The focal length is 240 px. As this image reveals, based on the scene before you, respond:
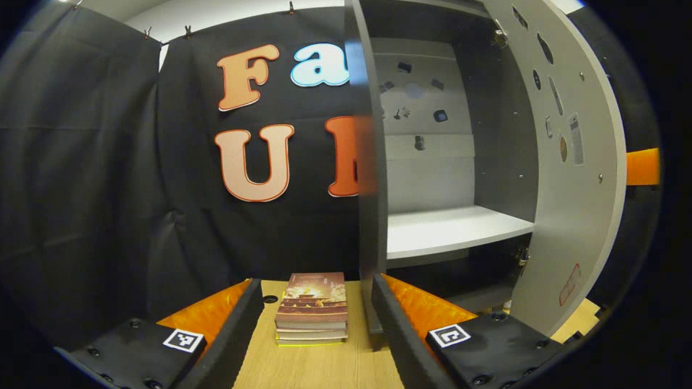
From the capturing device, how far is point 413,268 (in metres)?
0.705

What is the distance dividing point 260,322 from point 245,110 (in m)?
0.905

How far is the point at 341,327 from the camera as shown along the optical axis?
506mm

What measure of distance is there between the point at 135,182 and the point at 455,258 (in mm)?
1247

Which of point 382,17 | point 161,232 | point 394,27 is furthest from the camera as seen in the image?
point 161,232

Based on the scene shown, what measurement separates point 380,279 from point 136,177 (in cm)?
99.4

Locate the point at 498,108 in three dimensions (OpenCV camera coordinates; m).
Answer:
(0.441, -0.256, 0.507)

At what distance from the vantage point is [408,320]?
0.098m

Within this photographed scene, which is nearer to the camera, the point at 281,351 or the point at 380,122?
the point at 380,122

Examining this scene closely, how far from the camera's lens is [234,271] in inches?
37.11

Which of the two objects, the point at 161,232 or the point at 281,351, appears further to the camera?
the point at 161,232

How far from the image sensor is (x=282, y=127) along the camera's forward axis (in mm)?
844

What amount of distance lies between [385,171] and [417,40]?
0.662 meters

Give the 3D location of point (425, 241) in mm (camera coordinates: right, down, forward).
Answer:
(158, 106, 436)

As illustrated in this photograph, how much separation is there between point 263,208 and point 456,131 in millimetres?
781

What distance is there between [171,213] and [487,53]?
53.17 inches

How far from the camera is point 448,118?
2.240 feet

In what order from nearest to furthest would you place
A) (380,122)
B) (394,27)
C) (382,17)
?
1. (380,122)
2. (382,17)
3. (394,27)

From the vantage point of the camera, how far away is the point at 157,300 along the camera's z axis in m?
0.653

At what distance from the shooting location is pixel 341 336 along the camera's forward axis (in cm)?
51.6

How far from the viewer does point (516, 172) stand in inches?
19.27

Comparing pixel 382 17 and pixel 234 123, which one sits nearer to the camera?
pixel 382 17

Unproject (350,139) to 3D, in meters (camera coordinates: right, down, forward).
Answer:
(0.019, -0.231, 0.851)
